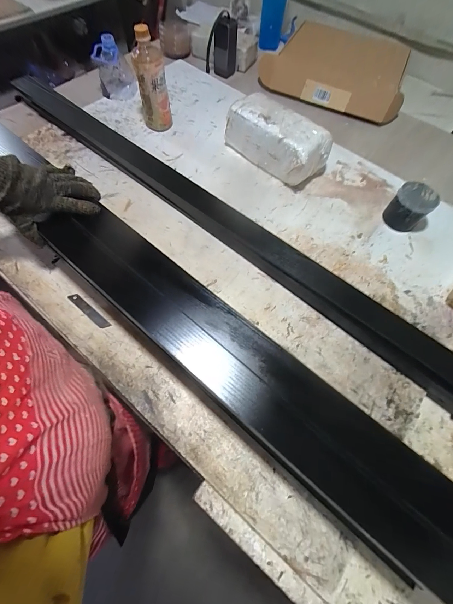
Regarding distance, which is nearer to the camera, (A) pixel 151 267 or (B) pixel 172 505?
(A) pixel 151 267

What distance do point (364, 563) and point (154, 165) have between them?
806mm

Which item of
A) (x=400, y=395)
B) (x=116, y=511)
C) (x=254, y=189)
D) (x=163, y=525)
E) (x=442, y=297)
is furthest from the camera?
(x=163, y=525)

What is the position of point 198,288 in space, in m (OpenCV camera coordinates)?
(-0.043, -0.021, 0.418)

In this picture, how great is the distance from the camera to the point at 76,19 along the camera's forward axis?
1.363 meters

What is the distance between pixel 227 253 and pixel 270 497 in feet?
1.425

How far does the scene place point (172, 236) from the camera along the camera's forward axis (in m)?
0.577

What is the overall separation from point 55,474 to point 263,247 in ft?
1.462

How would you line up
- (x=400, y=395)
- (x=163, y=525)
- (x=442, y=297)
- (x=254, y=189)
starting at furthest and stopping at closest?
(x=163, y=525) → (x=254, y=189) → (x=442, y=297) → (x=400, y=395)

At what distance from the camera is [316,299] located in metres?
0.507

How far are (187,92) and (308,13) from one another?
778 millimetres

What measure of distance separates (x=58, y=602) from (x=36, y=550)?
29 millimetres

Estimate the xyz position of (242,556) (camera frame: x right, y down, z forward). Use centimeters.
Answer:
(6.5, 106.1, 112.2)

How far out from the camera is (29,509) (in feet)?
0.542

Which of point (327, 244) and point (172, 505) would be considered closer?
point (327, 244)

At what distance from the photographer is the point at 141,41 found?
61.1 centimetres

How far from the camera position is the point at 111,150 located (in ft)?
2.099

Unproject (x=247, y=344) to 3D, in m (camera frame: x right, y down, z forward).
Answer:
(0.029, 0.060, 0.384)

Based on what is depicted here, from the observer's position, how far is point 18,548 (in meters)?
0.149

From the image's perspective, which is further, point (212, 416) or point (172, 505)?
point (172, 505)

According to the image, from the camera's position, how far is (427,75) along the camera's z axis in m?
0.955

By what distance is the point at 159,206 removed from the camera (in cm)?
63.0

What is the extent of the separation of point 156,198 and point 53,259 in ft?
0.858
